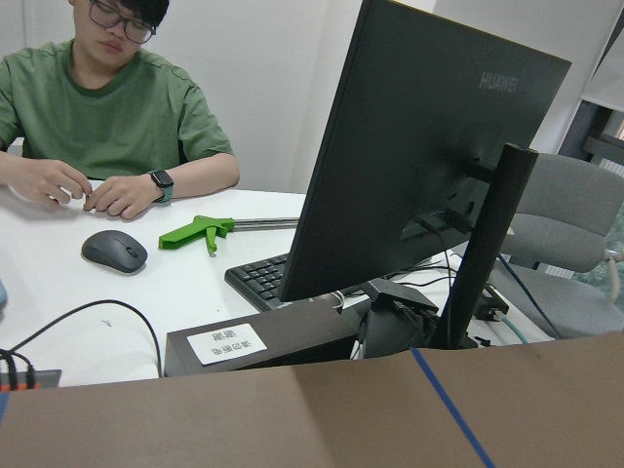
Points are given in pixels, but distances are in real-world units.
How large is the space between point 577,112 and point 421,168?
198.1 cm

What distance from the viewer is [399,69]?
0.415m

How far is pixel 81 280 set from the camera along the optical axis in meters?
0.671

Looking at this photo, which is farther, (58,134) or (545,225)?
(545,225)

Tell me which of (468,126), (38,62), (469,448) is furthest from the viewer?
(38,62)

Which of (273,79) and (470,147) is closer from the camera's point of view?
(470,147)

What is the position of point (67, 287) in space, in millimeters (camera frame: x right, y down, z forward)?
(-354, 79, 650)

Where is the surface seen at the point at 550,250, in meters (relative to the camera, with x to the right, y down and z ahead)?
(0.932, 0.069, 1.772)

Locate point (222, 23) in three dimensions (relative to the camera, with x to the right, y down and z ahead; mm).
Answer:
(-407, -941, 2031)

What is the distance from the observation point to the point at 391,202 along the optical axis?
52.4 centimetres

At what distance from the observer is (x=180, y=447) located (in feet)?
1.168

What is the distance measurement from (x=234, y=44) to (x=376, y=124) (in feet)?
6.143

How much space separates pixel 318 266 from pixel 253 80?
189.1 cm

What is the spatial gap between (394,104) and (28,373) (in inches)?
17.80

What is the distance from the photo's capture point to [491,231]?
22.52 inches

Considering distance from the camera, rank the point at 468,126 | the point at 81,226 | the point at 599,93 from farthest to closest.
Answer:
1. the point at 599,93
2. the point at 81,226
3. the point at 468,126

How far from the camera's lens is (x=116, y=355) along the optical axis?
0.559 m

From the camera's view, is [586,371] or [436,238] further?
[436,238]

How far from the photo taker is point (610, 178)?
168.8 centimetres

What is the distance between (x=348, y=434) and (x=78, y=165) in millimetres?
929

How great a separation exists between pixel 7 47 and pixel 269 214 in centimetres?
153.7

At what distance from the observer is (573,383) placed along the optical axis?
0.532 metres

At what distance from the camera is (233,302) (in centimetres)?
70.1
